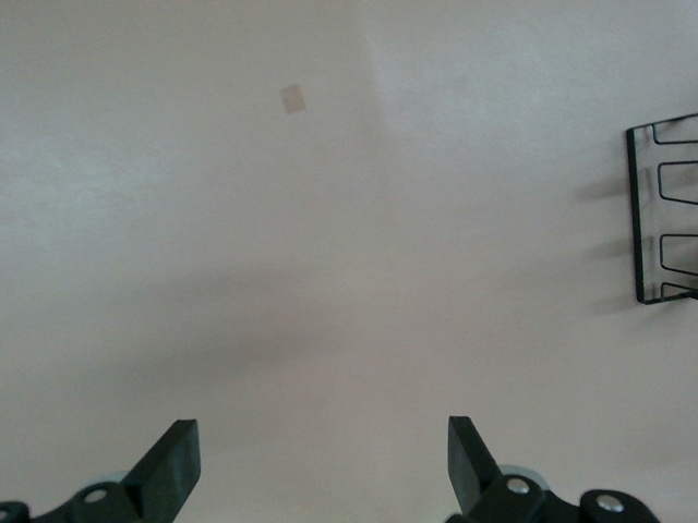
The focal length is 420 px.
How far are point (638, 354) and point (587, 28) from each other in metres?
0.42

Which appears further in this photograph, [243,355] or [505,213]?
[243,355]

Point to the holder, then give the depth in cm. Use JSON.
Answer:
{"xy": [663, 213], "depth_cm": 52.9}

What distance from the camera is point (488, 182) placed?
0.52 metres

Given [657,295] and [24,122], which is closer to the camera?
[24,122]

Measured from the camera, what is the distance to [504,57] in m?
0.49

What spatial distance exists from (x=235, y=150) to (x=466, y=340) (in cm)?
38.1

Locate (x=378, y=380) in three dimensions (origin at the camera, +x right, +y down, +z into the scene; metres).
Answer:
(0.036, 0.155, 0.571)

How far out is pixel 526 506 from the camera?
9.6 cm

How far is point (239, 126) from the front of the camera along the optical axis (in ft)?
1.65

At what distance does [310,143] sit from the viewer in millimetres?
508

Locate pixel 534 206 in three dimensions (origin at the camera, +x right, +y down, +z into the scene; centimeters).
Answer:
(22.8, -7.5, 52.6)

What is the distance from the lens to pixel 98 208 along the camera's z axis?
521 mm

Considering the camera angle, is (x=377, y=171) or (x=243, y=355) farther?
(x=243, y=355)

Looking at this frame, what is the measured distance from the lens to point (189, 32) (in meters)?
0.48

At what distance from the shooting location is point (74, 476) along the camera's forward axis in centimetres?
59.5

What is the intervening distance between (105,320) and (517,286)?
54.0 cm

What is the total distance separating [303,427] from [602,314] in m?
0.43
